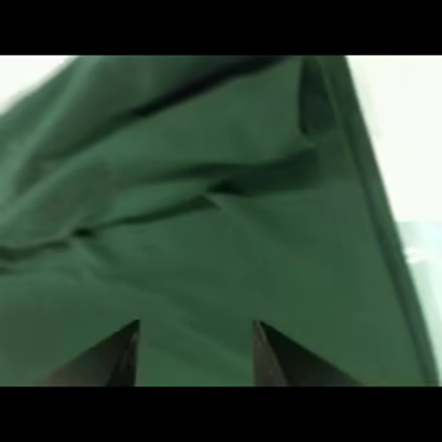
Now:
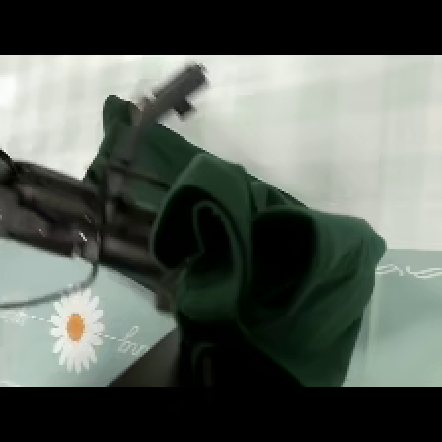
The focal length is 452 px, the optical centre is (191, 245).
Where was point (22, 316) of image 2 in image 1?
out of view
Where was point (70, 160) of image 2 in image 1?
out of view
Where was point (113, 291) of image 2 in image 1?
out of view
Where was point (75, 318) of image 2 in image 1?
out of view
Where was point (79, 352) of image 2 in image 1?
out of view
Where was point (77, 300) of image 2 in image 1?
out of view
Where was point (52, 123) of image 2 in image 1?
out of view
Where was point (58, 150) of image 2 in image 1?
out of view
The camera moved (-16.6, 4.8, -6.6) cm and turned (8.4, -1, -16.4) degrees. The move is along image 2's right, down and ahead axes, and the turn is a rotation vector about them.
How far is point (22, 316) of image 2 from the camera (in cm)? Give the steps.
Same point in image 1: out of view, so can't triangulate
Depth by eye ~ 71.0 cm
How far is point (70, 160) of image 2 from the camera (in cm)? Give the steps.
Same point in image 1: out of view, so can't triangulate
Depth by eye ~ 67.3 cm
